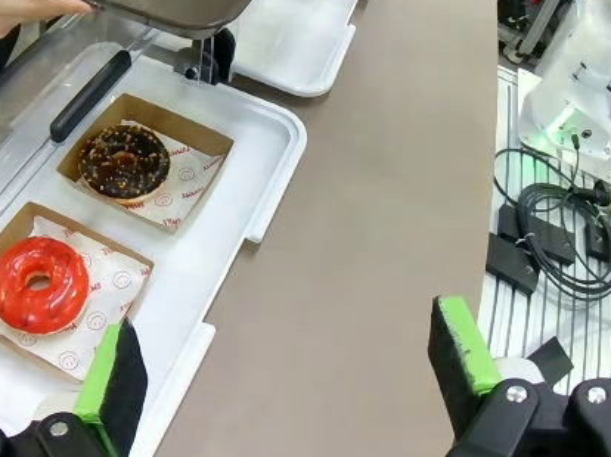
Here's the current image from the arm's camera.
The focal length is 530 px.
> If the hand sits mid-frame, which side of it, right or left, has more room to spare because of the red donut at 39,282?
right
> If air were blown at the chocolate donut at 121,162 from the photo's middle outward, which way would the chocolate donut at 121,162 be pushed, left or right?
left
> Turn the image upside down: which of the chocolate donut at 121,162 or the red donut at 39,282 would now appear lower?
the chocolate donut
